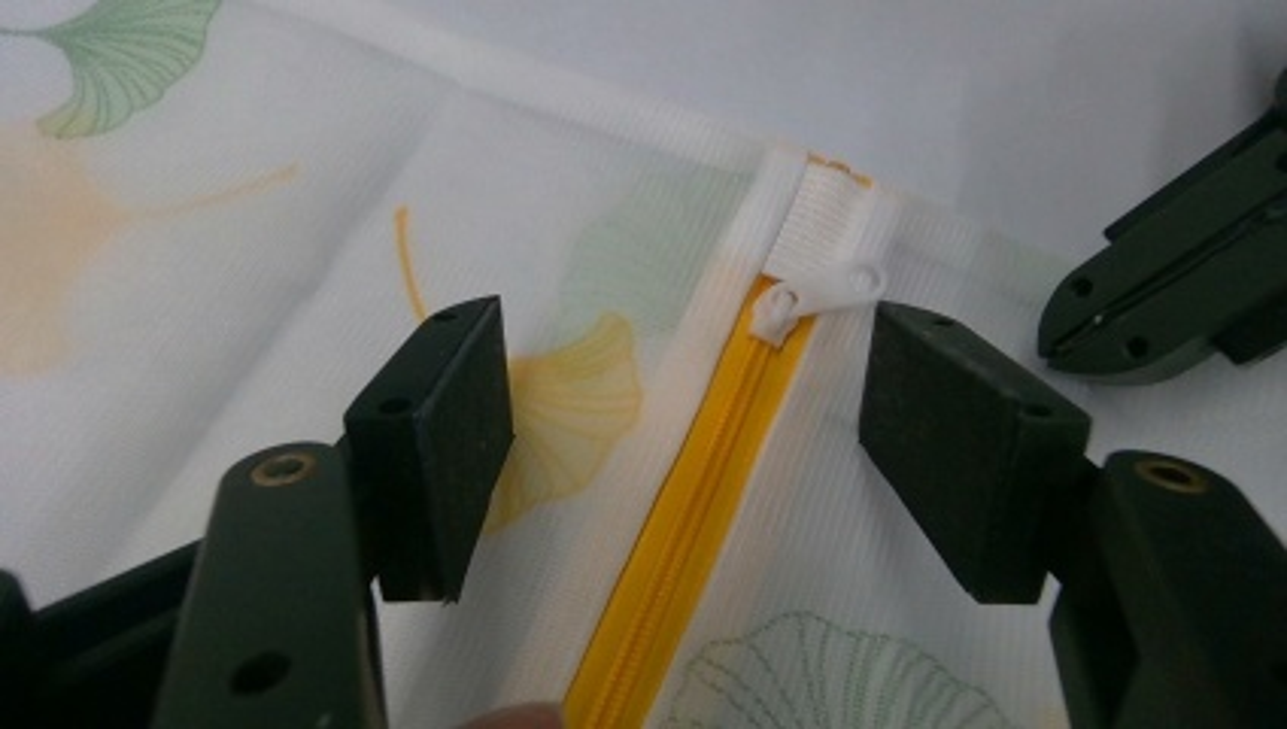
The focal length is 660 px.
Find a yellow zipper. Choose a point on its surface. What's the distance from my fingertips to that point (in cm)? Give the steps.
Where the fingertips would meet: pixel (672, 336), depth ≈ 10.8 cm
Yellow zipper: pixel (654, 599), depth ≈ 9.7 cm
Forward = object depth - fingertip depth = 9.7 - 10.8 = -1.1 cm
Right of the fingertips ≈ -0.3 cm
Down from the fingertips ≈ 3.9 cm
Straight-line distance = √(forward² + right² + down²) = √((-1.1)² + (-0.3)² + 3.9²) = 4.1 cm
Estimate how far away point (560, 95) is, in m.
0.134
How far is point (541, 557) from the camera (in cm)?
9.9
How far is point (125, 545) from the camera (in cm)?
9.8
